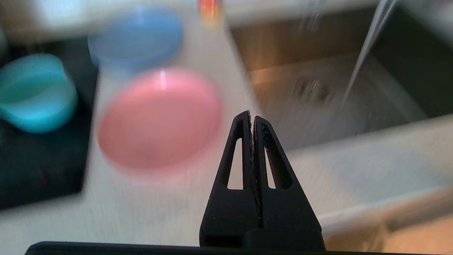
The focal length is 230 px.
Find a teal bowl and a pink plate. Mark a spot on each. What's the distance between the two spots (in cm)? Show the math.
Teal bowl: at (46, 98), depth ≈ 37.2 cm
Pink plate: at (161, 120), depth ≈ 40.7 cm
Gap across the image ≈ 18.3 cm
Depth gap = 40.7 − 37.2 = 3.5 cm
Distance = √(gap across the image² + depth gap²) = √(18.3² + 3.5²) = 18.6 cm
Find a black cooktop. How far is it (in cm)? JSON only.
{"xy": [43, 158], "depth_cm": 36.0}
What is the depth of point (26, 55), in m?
0.53
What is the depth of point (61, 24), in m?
0.58
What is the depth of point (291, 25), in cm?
64.3
